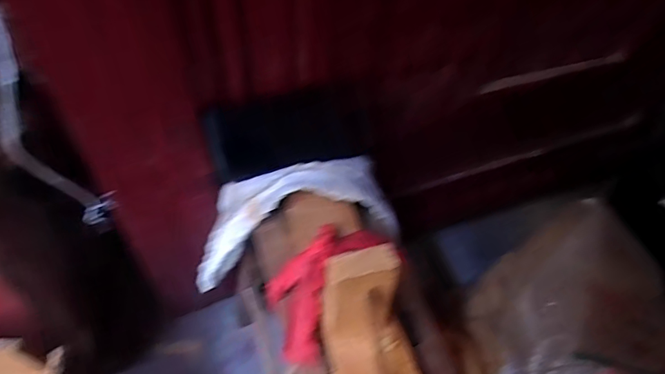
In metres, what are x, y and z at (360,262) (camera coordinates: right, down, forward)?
(0.018, 0.049, 0.309)

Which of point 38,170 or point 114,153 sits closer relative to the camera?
point 38,170

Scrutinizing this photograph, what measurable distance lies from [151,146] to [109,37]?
115mm

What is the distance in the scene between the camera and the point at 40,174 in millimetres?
408

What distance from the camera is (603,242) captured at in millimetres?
616

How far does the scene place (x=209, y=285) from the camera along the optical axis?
0.499 m

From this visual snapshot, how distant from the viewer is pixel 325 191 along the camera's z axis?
0.448 m

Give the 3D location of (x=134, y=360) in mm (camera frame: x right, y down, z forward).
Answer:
(-314, 275, 754)

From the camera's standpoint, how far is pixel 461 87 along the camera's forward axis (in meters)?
0.628

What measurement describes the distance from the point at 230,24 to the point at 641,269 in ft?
1.904

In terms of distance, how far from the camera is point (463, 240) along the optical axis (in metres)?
0.887

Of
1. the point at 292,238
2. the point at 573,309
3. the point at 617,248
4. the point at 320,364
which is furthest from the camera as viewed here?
the point at 617,248

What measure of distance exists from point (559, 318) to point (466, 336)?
0.127 meters

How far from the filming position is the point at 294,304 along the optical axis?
40.2 cm

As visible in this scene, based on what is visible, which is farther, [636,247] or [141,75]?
[636,247]

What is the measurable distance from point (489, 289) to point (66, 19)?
1.892 feet

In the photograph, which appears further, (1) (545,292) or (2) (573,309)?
(1) (545,292)

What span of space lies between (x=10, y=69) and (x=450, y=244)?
0.734 m

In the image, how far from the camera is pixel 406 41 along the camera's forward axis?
0.539 metres

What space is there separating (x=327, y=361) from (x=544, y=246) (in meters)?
0.392

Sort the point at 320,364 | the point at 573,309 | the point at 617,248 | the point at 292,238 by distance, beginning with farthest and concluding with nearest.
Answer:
the point at 617,248, the point at 573,309, the point at 292,238, the point at 320,364

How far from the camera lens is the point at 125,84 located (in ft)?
1.351

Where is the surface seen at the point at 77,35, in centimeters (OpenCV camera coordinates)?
(-20.1, -12.0, 37.4)
